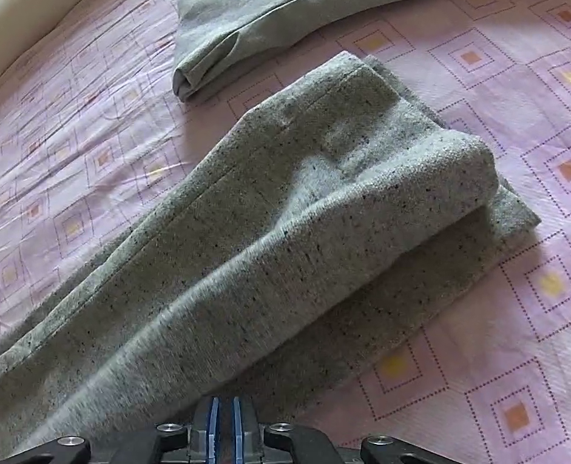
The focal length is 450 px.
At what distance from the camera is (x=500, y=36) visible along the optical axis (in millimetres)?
227

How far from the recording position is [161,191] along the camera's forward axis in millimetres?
281

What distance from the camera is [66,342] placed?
24.9 cm

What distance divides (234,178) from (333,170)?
0.050m

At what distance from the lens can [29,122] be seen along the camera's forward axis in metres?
0.403

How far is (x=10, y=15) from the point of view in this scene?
44.2 cm

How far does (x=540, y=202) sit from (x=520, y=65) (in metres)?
0.083

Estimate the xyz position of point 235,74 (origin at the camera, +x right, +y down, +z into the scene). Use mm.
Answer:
(-30, -103, 285)

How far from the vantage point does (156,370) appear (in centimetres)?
16.4

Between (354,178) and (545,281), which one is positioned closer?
(545,281)

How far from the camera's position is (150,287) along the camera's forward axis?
0.781 feet

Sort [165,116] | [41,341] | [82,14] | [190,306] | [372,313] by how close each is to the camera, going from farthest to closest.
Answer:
[82,14]
[165,116]
[41,341]
[372,313]
[190,306]

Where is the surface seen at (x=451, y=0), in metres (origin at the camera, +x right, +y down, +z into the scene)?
(0.108, -0.149, 0.249)

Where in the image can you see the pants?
(231,262)

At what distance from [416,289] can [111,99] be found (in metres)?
0.282

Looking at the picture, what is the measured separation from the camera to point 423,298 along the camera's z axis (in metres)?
0.190

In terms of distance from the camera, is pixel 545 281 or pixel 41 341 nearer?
pixel 545 281

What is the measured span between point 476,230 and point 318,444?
13.3 cm
